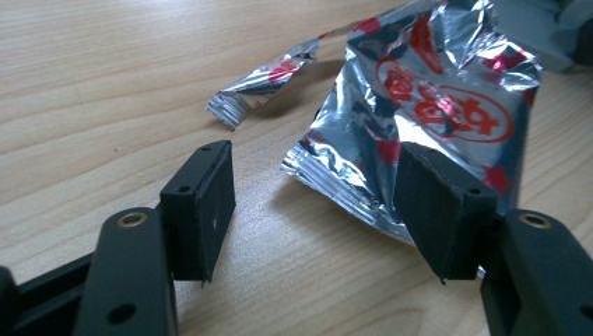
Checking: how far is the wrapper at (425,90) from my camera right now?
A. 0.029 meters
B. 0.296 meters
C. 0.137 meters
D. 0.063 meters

C

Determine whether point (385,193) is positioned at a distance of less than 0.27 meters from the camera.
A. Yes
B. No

A

